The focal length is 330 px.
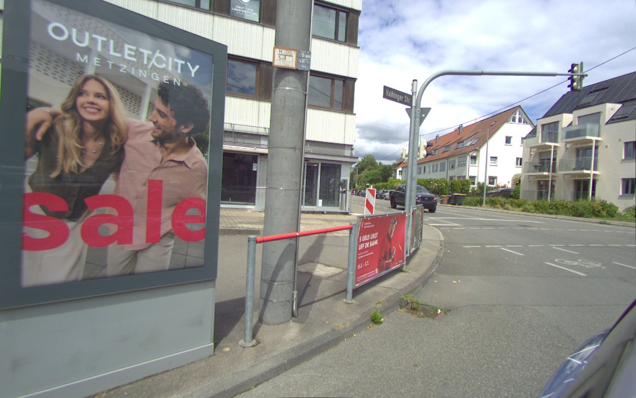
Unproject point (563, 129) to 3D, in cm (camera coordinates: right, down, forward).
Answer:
(2368, -597, 3111)

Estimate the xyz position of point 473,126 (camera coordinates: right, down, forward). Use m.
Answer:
(28.15, -11.58, 57.90)

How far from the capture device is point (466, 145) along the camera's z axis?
174ft

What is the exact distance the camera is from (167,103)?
2.54 metres

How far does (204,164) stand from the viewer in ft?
8.96

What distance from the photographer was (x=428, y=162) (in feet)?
222

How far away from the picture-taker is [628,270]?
6456mm

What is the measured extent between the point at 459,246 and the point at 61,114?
28.5 ft

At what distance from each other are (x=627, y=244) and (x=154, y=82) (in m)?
12.7

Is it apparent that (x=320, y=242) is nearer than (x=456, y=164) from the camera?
Yes

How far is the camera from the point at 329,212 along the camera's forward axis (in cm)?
1430

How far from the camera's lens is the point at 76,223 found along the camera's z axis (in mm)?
2177

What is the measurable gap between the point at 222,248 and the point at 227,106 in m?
4.44

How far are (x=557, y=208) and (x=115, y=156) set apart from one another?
31.8m

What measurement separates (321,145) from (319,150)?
24 cm

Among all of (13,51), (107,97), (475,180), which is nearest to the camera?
(13,51)

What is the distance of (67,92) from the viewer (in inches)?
83.5

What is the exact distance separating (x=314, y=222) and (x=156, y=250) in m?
5.40

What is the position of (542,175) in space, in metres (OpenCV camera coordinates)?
(22.40, -1.88, 32.26)

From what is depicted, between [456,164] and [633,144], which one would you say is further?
[456,164]

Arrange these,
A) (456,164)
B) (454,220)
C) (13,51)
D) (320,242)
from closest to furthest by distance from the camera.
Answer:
1. (13,51)
2. (320,242)
3. (454,220)
4. (456,164)

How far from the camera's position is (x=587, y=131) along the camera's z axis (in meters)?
27.5
